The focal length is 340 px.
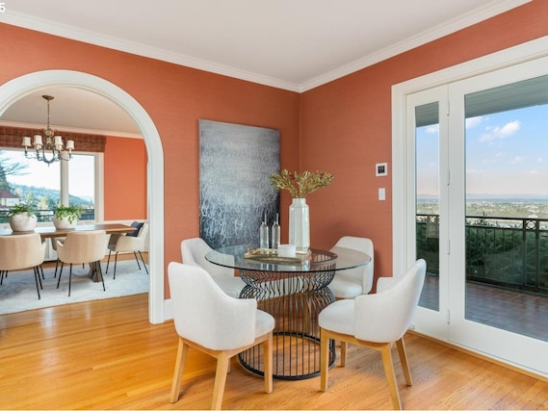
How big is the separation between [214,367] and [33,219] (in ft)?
11.9

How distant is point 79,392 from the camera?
2.13 meters

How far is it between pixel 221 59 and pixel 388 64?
1.68 meters

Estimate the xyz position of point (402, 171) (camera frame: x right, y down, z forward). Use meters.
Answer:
(1.19, -0.31, 3.21)

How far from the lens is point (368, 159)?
11.6 ft

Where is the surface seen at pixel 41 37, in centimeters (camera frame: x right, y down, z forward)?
(-191, -139, 280)

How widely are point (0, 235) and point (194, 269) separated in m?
3.66

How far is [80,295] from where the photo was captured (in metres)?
4.25

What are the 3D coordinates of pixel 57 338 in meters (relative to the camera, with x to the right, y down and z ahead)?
(-1.89, 1.16, 2.97)

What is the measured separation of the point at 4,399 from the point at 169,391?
968 millimetres

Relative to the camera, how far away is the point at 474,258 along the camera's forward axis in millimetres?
2754

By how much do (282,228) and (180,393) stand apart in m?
2.50

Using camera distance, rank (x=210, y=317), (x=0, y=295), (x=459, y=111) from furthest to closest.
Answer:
(x=0, y=295), (x=459, y=111), (x=210, y=317)

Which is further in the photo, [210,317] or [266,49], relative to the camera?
[266,49]

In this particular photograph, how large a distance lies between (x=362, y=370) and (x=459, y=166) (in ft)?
5.76

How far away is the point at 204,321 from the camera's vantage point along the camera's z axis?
1815 millimetres

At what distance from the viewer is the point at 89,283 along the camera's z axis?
487 cm

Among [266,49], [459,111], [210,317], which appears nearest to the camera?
[210,317]

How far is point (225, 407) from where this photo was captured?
6.54 ft

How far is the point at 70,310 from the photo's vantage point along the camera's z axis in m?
3.73

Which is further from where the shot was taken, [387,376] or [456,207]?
[456,207]

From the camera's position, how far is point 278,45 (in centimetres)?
325
